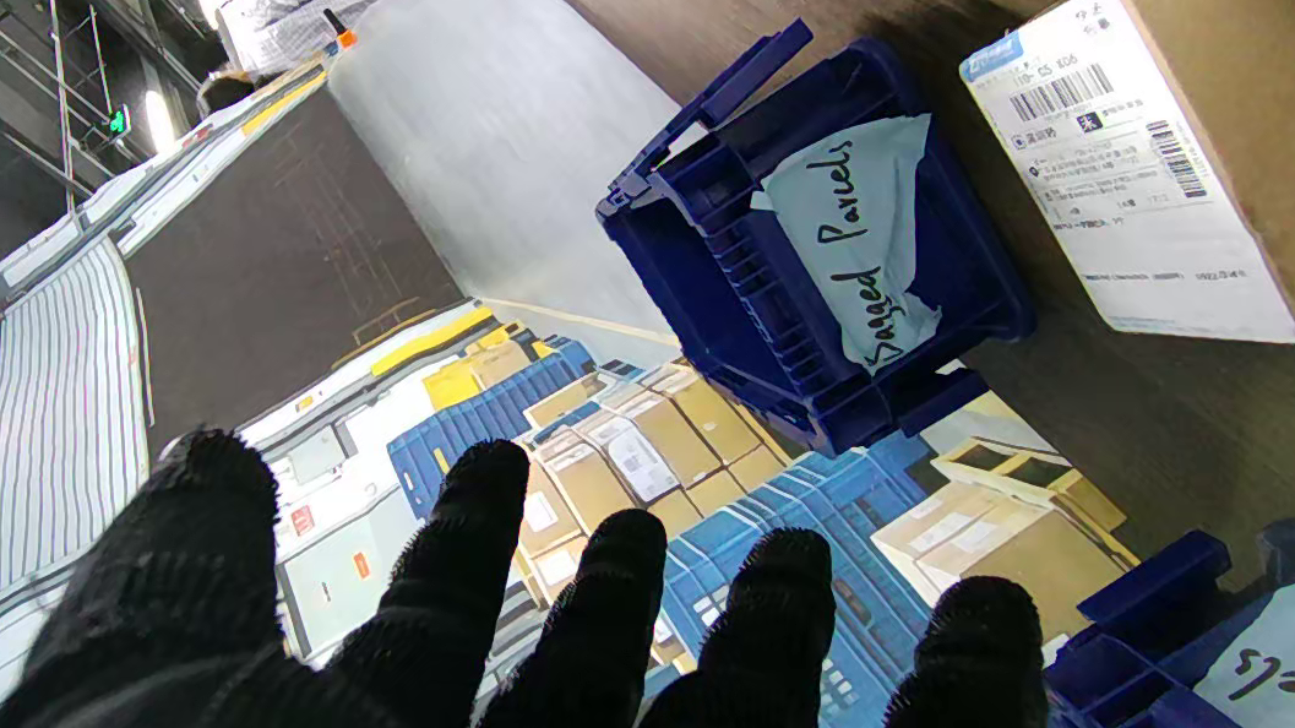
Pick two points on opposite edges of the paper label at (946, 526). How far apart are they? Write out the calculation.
True size ~ 4.9 cm
Edges: (913, 547), (965, 515)
Size in the image = sqrt((965 - 913)**2 + (547 - 515)**2) = 61 px
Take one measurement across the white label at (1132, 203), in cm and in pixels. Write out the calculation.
True size ~ 12.6 cm
Edges: (1033, 21), (1205, 335)
Size in the image = sqrt((1205 - 1033)**2 + (335 - 21)**2) = 358 px
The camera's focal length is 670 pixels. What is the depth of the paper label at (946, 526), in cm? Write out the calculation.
Distance = focal length * true size / size in the image = 670 * 4.9 / 61 = 53.8 cm
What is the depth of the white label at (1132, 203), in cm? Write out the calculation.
Distance = focal length * true size / size in the image = 670 * 12.6 / 358 = 23.6 cm
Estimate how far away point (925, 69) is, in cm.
34.7
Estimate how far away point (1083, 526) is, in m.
0.497
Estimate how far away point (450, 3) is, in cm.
93.8
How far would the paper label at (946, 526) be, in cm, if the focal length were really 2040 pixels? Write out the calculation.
Distance = focal length * true size / size in the image = 2040 * 4.9 / 61 = 163.9 cm
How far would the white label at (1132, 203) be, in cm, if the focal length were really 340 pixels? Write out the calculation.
Distance = focal length * true size / size in the image = 340 * 12.6 / 358 = 12.0 cm
